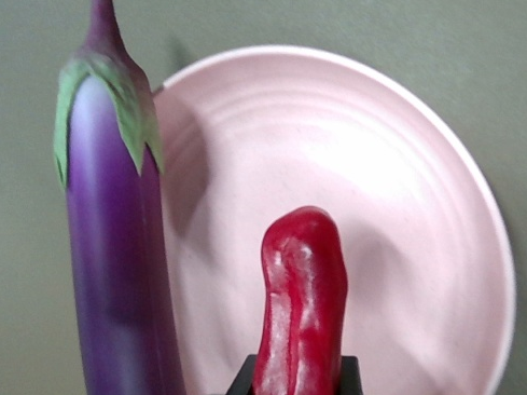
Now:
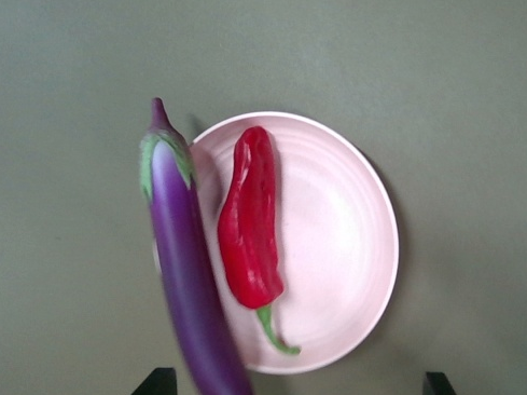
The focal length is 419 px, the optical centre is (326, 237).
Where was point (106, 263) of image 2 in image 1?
[32, 253]
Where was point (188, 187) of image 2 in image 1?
[137, 170]
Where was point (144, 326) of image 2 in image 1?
[79, 352]
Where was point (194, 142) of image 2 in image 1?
[165, 87]
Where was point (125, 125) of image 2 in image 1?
[68, 43]
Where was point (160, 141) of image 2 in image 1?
[91, 77]
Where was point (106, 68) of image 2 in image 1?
out of view
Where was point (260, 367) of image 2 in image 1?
out of view
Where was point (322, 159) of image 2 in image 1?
[388, 149]
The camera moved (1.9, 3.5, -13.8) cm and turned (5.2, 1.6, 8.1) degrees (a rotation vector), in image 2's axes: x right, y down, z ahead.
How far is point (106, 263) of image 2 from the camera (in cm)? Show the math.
Match in image 1: (32, 253)
Lens distortion: small
Corrected for the turn = (32, 253) rotated by (-5.2, -1.6, -8.1) degrees = (19, 336)
Parallax in x = 19 - 106 = -87 px
Pixels from centre = 19 - 326 = -307 px
Depth = (focal length * move right - pixels from centre * move ahead) / parallax = (419 * 1.9 - (-307) * (-13.8)) / (-87) = (796.1 - 4236.6) / (-87) = -3440.5 / (-87) = 39.5 cm
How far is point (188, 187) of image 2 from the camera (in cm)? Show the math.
Match in image 1: (137, 170)
Lens distortion: small
Corrected for the turn = (137, 170) rotated by (-5.2, -1.6, -8.1) degrees = (119, 236)
Parallax in x = 119 - 188 = -69 px
Pixels from centre = 119 - 326 = -207 px
Depth = (focal length * move right - pixels from centre * move ahead) / parallax = (419 * 1.9 - (-207) * (-13.8)) / (-69) = (796.1 - 2856.6) / (-69) = -2060.5 / (-69) = 29.9 cm
